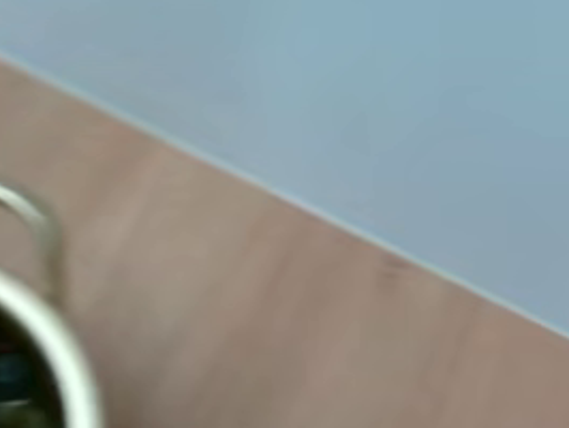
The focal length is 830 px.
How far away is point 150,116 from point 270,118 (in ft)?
0.268

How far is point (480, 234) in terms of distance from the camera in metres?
0.369

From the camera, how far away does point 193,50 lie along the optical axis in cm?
37.4

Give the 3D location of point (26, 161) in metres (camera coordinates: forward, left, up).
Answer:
(0.441, 0.123, 0.024)

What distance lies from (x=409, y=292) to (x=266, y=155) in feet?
0.315

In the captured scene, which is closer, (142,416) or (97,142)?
(142,416)

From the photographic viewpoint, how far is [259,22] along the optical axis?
1.103ft

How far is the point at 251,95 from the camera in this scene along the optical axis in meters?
0.379

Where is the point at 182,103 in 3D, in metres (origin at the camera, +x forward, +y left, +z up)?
(0.415, 0.046, 0.051)

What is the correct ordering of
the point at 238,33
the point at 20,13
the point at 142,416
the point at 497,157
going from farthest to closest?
1. the point at 20,13
2. the point at 142,416
3. the point at 238,33
4. the point at 497,157

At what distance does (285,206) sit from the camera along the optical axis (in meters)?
0.431

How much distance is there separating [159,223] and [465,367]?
0.540 feet

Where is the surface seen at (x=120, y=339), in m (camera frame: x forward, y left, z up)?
(0.392, 0.072, -0.058)

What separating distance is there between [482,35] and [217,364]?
0.194m

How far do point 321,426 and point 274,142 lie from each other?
0.133 m

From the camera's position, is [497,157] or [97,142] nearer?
[497,157]

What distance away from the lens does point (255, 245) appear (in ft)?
1.377

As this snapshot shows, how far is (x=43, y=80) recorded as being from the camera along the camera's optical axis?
466mm

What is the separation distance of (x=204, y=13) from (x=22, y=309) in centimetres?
13.5

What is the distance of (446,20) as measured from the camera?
283 millimetres

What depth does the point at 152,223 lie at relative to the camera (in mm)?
424

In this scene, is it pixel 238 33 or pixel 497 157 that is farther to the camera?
pixel 238 33

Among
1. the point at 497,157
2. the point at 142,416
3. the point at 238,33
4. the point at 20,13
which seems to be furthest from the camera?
the point at 20,13
